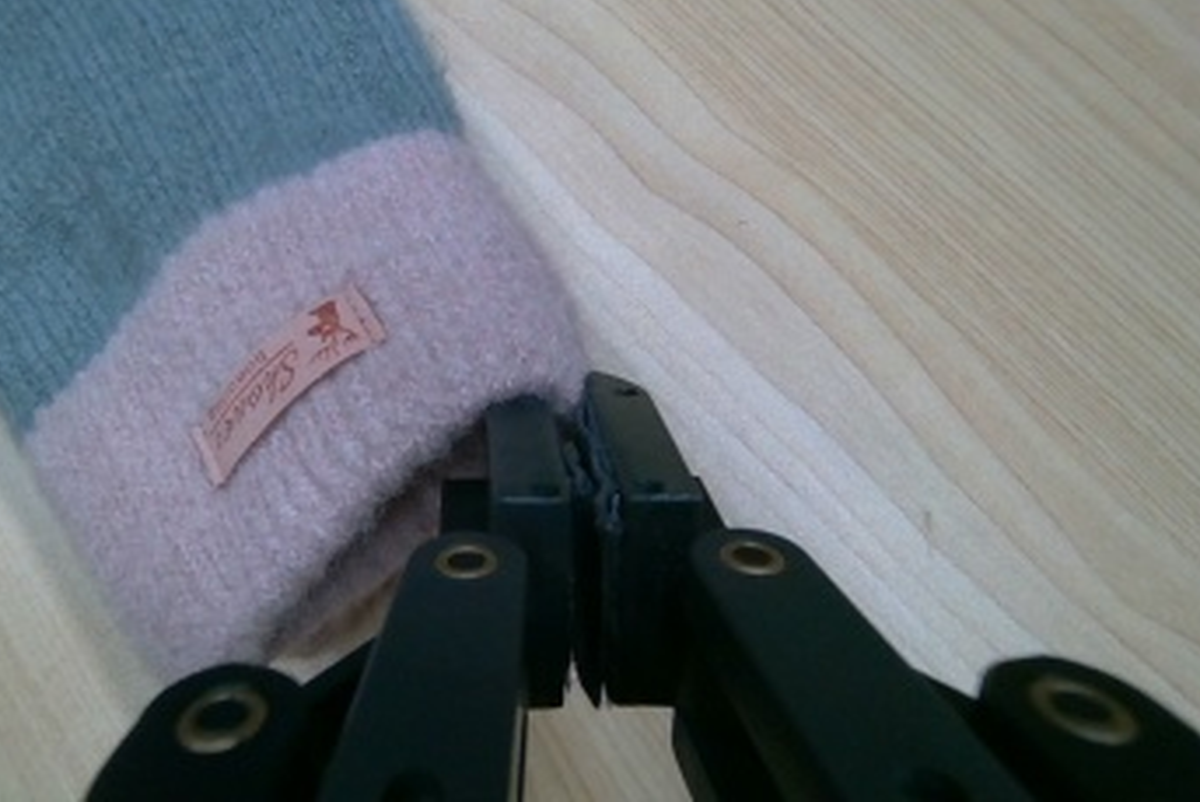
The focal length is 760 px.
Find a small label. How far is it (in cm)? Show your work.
Pixel: (288, 383)
Opposite edges: (200, 453), (366, 303)
Span in pixels = sqrt((366 - 200)^2 + (453 - 303)^2) = 224 px
Physical span: about 3.3 cm
Depth = focal length * physical span / span in pixels = 760 * 3.3 / 224 = 11.2 cm
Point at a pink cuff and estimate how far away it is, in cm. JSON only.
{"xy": [299, 436], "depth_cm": 10.5}
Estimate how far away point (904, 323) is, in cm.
17.1
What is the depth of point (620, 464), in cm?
8.5
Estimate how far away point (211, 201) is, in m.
0.154
